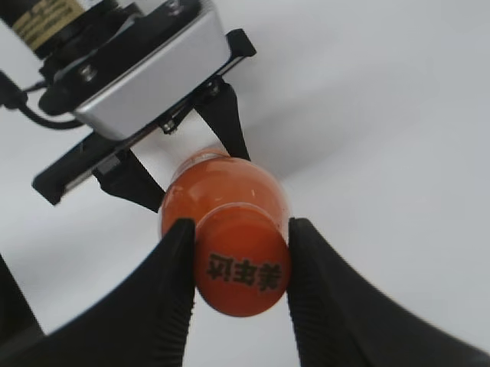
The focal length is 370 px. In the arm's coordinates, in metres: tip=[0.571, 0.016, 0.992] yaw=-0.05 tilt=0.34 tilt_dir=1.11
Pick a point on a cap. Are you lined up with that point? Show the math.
Cap: at (243, 270)
Going straight down, the gripper lands at: (243, 248)
Offset right in the image ≈ -0.003 m
Offset up in the image ≈ 0.000 m
Image right, in the arm's axes = (cos(yaw), sin(yaw)) = (cos(-0.05), sin(-0.05)) = (0.999, -0.050)
Image up, in the arm's axes = (-sin(yaw), cos(yaw)) = (0.050, 0.999)
Move = offset right × image right + offset up × image up = -0.003 × (0.999, -0.050) + 0.000 × (0.050, 0.999) = (-0.003, 0.000) m
Goal = tip + move = (0.571, 0.016) + (-0.003, 0.000) = (0.568, 0.016) m
Distance to move = √((-0.003)² + 0.000²) = 0.003 m
Lined up (within 0.02 m)? 0.003 < 0.02, so yes
